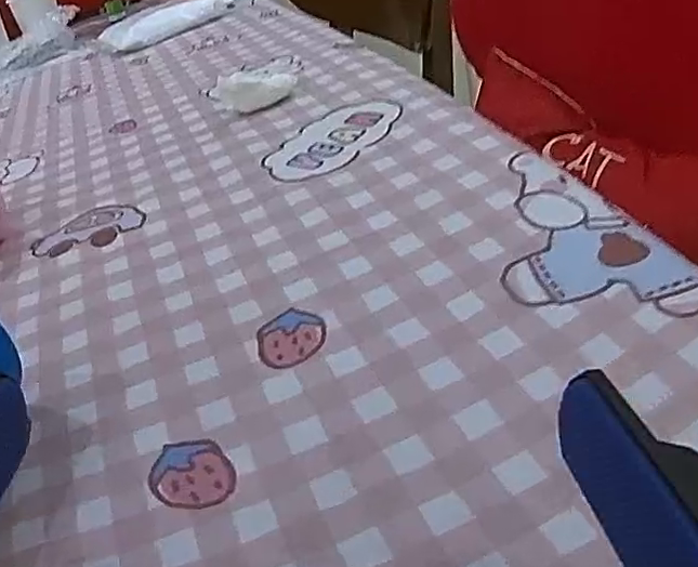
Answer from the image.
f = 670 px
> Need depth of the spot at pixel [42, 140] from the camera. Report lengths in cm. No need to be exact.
49 cm
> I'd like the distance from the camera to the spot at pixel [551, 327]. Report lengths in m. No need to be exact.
0.22 m
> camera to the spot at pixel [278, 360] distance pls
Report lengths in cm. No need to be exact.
24 cm
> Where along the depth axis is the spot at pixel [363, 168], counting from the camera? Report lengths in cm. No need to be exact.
35 cm
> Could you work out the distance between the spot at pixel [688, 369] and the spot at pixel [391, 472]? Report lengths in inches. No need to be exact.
4 in
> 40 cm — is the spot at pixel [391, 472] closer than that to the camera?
yes
